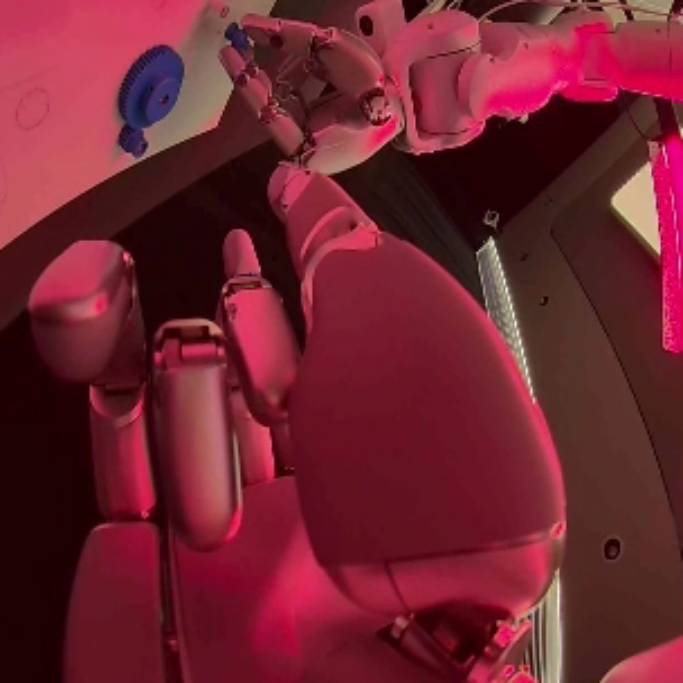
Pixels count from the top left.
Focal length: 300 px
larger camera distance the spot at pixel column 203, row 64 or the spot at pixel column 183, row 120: The spot at pixel column 183, row 120.
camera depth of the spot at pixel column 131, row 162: 22.4 cm.
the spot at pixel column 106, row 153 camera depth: 18.3 cm.
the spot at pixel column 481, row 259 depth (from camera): 307.0 cm.
